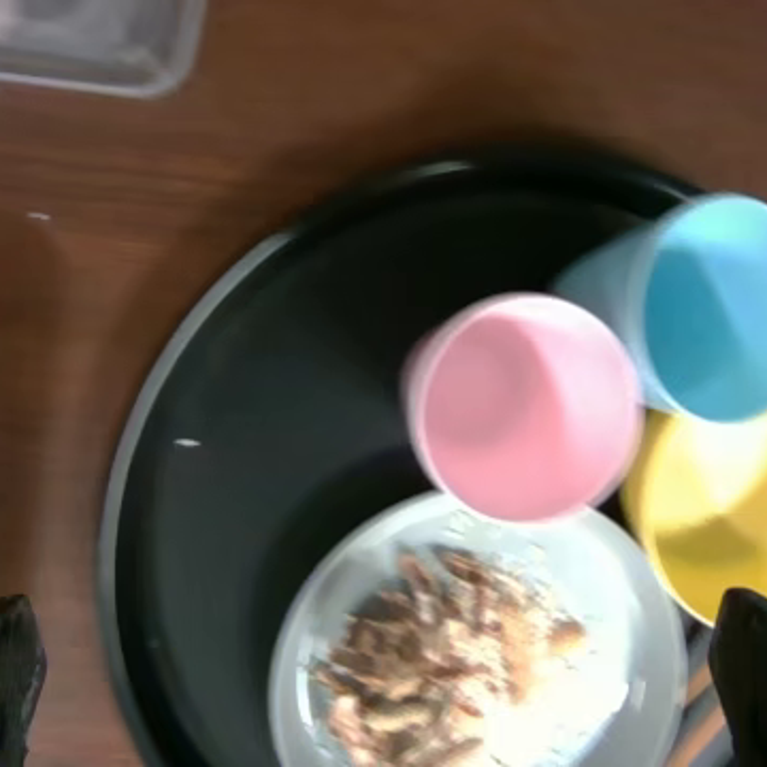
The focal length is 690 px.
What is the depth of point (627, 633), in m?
0.33
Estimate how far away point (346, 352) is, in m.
0.30
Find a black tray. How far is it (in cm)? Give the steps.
Position in the image: (265, 457)
Edges: (117, 692), (524, 145)
Apparent span = sqrt((524 - 117)^2 + (692 - 145)^2) = 682 px
Actual span ≈ 29.1 cm
Depth = focal length * actual span / apparent span = 690 * 29.1 / 682 = 29.4 cm
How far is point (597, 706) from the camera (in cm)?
32.7
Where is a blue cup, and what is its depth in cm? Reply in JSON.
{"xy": [706, 286], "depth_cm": 26.1}
